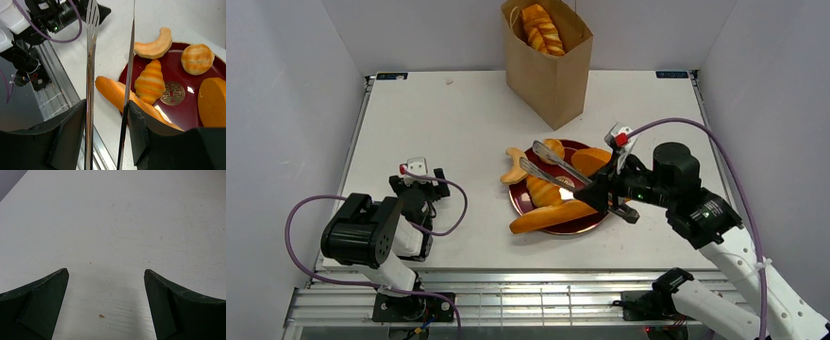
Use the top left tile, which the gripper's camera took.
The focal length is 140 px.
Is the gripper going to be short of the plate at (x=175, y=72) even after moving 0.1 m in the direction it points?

Yes.

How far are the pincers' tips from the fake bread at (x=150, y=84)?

0.230 m.

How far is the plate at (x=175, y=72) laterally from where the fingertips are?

0.184 m right.

